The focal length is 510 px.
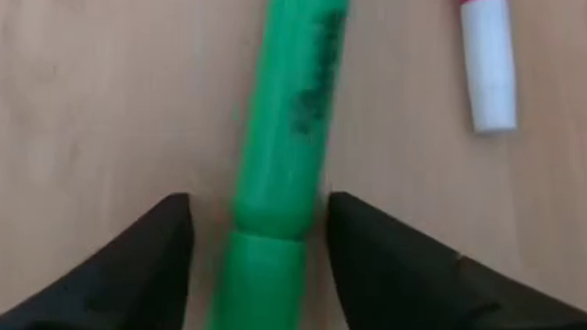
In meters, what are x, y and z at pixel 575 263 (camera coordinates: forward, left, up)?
(0.126, -0.063, -0.022)

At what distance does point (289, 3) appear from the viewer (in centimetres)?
9.8

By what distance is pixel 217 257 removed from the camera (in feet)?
0.350

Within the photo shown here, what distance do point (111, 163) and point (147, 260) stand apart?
1.48 inches

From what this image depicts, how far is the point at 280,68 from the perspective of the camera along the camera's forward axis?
96 mm

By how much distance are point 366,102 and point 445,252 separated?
4.6cm

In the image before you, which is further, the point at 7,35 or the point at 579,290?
the point at 579,290

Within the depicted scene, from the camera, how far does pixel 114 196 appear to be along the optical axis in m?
0.102

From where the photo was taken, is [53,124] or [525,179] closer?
[53,124]

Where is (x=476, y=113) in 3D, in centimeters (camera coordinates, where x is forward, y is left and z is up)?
(12.1, -4.1, 1.2)

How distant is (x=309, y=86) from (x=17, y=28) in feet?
0.209

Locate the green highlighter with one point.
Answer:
[294, 113]

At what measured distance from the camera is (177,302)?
0.088 metres

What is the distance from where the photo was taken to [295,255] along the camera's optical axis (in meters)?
0.098

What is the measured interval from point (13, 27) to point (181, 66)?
0.037 meters

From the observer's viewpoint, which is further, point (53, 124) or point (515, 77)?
point (515, 77)

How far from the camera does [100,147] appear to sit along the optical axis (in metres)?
0.102

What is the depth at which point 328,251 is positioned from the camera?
110 millimetres
